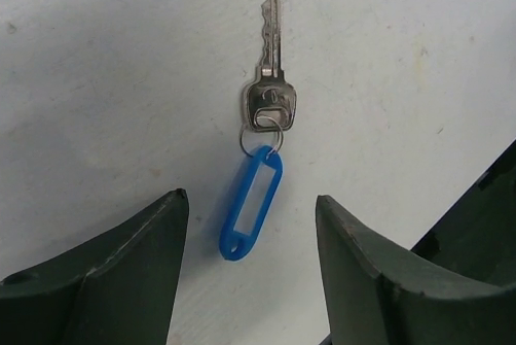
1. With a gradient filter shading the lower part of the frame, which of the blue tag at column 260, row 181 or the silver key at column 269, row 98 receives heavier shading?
the blue tag
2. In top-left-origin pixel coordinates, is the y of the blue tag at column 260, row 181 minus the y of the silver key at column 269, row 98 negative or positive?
positive
